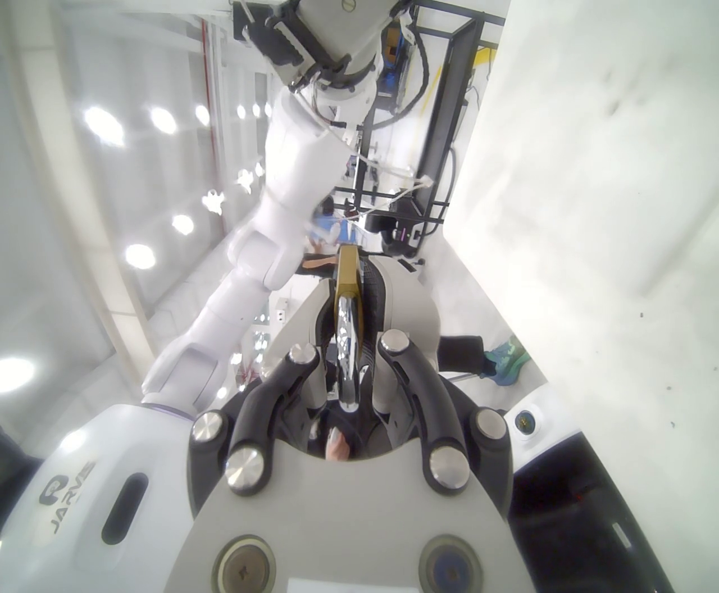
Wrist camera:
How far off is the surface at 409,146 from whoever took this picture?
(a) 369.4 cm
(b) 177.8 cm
(a)
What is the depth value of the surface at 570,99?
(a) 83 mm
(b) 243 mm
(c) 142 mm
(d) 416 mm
(b)
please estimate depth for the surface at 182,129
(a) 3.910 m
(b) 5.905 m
(a)
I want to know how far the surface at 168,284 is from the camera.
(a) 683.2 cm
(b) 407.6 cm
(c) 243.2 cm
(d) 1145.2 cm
(b)
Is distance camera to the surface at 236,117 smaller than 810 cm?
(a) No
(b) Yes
(b)
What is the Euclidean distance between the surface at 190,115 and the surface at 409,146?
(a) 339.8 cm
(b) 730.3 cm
(a)
